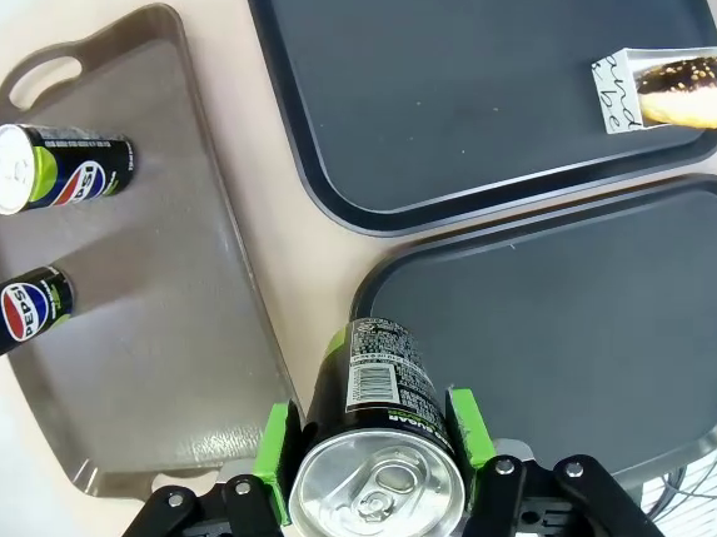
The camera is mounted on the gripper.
Query: How far is the point at 468,297 from me, looking through this camera?
Result: ~0.311 m
Query: Camera-to-point at 130,505 range?
Result: ~0.397 m
Query: depth from camera for the point at 588,113
Result: ~0.273 m
